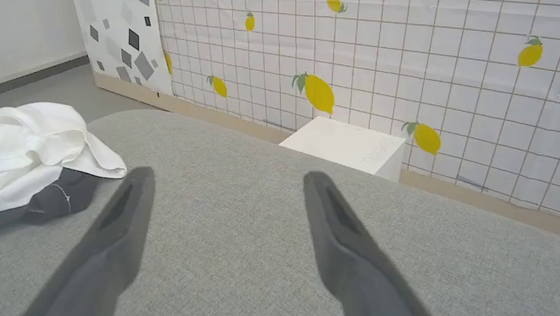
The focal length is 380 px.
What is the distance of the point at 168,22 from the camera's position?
109.0 cm

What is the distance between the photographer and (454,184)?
0.817m

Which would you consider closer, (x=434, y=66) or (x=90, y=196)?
(x=90, y=196)

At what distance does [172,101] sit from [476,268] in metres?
1.128

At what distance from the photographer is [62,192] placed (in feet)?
0.981

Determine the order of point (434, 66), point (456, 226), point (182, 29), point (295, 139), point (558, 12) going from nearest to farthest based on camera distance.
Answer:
point (456, 226) < point (558, 12) < point (434, 66) < point (295, 139) < point (182, 29)

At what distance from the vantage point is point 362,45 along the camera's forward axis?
2.600ft

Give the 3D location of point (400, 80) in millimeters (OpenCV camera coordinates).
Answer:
(232, -152, 782)

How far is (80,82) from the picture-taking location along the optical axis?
1612mm

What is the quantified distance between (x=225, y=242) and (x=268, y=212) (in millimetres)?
47

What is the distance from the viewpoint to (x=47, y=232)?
291 millimetres

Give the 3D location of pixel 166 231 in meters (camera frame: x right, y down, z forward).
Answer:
(-0.089, 0.058, 0.290)

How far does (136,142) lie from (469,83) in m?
0.584

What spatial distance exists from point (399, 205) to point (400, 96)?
519 millimetres

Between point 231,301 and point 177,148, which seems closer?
point 231,301

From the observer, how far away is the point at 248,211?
312mm

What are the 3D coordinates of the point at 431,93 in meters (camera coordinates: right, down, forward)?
(0.280, -0.121, 0.759)

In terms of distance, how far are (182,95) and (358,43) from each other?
2.066 feet

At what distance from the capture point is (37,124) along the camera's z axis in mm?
337

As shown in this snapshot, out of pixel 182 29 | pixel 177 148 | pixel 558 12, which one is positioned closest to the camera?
pixel 177 148

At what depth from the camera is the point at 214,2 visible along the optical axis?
3.131 feet

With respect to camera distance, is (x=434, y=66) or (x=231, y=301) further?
(x=434, y=66)

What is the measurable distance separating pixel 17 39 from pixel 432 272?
6.394 feet
